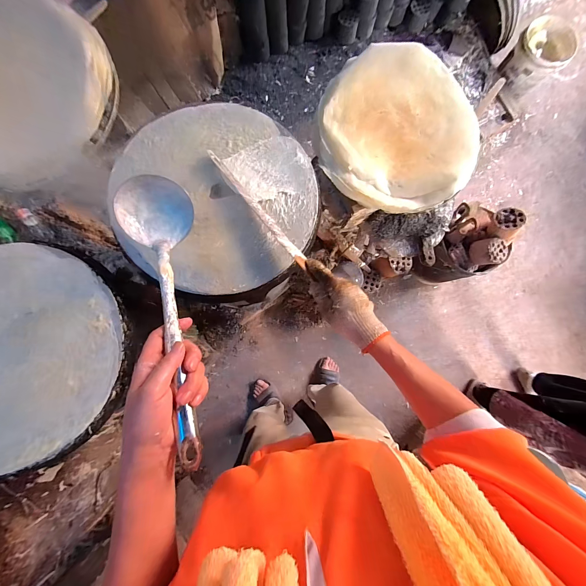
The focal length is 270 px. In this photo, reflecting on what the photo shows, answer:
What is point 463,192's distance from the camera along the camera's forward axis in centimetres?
145.6

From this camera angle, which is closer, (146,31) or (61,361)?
(61,361)

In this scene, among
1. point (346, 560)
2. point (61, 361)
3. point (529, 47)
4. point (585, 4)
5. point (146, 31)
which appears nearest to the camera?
point (346, 560)

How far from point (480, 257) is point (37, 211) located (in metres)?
1.34

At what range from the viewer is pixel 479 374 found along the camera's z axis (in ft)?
4.31

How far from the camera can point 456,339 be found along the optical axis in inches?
52.97

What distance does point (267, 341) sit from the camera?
1.29 metres

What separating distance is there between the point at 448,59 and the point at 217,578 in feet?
6.59

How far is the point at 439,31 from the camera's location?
4.378ft

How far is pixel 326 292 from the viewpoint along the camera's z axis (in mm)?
428

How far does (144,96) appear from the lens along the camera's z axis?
4.006 ft

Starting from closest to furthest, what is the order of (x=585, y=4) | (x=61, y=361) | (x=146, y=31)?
(x=61, y=361) < (x=146, y=31) < (x=585, y=4)

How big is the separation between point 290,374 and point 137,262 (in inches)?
38.13

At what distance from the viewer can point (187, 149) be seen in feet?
1.59

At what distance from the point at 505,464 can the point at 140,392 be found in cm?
36.9

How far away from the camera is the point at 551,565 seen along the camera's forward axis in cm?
16.4

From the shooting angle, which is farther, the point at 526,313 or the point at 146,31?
the point at 526,313

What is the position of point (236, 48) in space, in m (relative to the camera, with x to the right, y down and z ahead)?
(-0.269, -1.162, 1.261)

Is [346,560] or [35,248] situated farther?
[35,248]

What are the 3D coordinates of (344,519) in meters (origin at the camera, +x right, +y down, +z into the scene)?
(0.041, 0.181, 0.212)

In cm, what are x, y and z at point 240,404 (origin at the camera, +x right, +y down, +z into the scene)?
(-25.0, 52.4, 125.1)

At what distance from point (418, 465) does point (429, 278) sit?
1191mm

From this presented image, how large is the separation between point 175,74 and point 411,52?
109.5 cm
